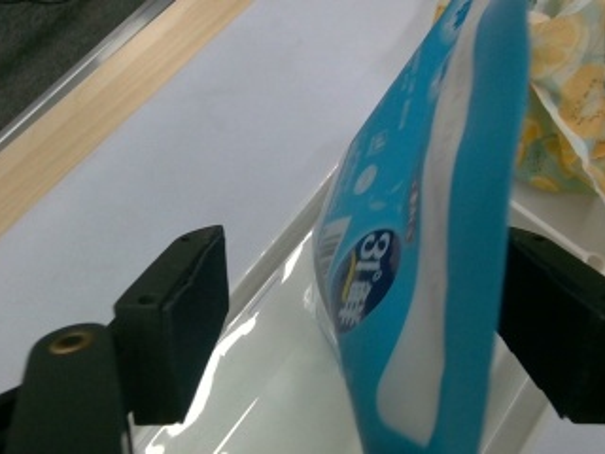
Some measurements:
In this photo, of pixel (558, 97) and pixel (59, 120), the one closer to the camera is pixel (558, 97).
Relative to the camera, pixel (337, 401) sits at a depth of 28.5 cm.
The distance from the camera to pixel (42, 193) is 33.7 cm.
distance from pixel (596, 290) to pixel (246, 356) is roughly 25.5 cm
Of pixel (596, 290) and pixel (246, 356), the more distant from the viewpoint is pixel (246, 356).
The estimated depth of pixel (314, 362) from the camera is 29.3 cm.
